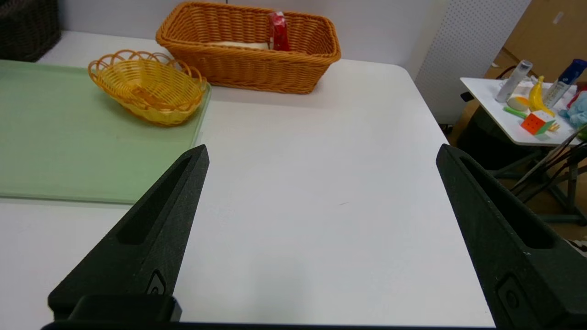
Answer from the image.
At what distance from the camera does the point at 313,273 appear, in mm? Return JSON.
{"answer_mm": 300}
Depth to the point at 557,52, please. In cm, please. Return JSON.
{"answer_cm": 221.8}
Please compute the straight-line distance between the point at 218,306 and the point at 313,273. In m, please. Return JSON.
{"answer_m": 0.095}
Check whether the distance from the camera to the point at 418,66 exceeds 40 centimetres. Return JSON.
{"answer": true}
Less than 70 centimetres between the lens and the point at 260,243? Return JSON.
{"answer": true}
